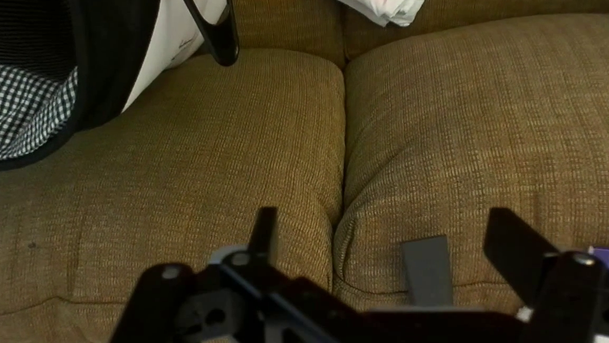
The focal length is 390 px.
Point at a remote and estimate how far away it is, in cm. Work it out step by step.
Pixel: (428, 271)
Endpoints: (403, 276), (450, 271)
Apparent size = √((450 − 403)² + (276 − 271)²) = 47 px
Physical size ≈ 5.0 cm
Distance = focal length × physical size ÷ apparent size = 390 × 5.0 ÷ 47 = 41.5 cm
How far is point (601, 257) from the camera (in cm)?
38.9
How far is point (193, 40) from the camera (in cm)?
55.4
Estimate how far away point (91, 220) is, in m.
0.463
